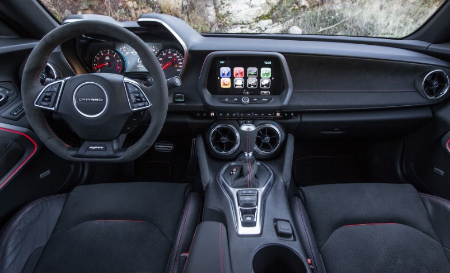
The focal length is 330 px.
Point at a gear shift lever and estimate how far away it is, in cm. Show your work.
Location: (247, 160)
Edge pixels: (245, 187), (249, 124)
Apparent span = sqrt((249 - 245)^2 + (187 - 124)^2) = 63 px
Real span: about 17.1 cm
Depth = focal length * real span / apparent span = 330 * 17.1 / 63 = 89.6 cm
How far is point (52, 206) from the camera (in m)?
0.885
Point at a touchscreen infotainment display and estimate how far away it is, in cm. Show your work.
Location: (245, 76)
Edge pixels: (208, 76), (281, 76)
Apparent span = 281 - 208 = 73 px
Real span: about 21.5 cm
Depth = focal length * real span / apparent span = 330 * 21.5 / 73 = 97.2 cm
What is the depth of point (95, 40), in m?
1.009
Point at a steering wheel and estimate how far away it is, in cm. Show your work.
Location: (94, 99)
Edge pixels: (24, 68), (161, 128)
Apparent span = sqrt((161 - 24)^2 + (128 - 68)^2) = 150 px
Real span: about 33.0 cm
Depth = focal length * real span / apparent span = 330 * 33.0 / 150 = 72.6 cm
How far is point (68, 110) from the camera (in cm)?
73.8
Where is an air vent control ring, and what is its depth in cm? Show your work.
Location: (224, 139)
Edge pixels: (216, 125), (232, 153)
Apparent span = sqrt((232 - 216)^2 + (153 - 125)^2) = 32 px
Real span: about 9.9 cm
Depth = focal length * real span / apparent span = 330 * 9.9 / 32 = 102.1 cm
